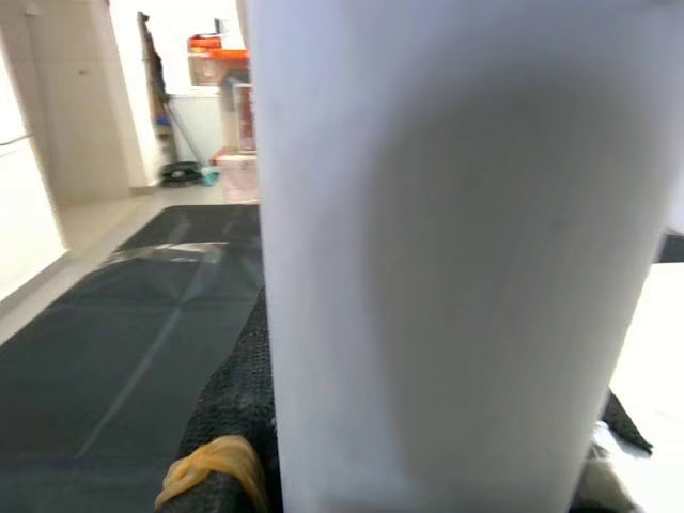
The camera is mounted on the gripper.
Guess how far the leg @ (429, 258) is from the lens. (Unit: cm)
5.1 cm.
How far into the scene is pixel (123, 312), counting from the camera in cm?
43.7 cm.
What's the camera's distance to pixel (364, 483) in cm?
6.3 cm.
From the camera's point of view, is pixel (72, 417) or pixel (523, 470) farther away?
Pixel (72, 417).
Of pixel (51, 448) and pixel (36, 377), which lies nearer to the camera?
Pixel (51, 448).
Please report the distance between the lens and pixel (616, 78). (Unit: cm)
4.4 cm.
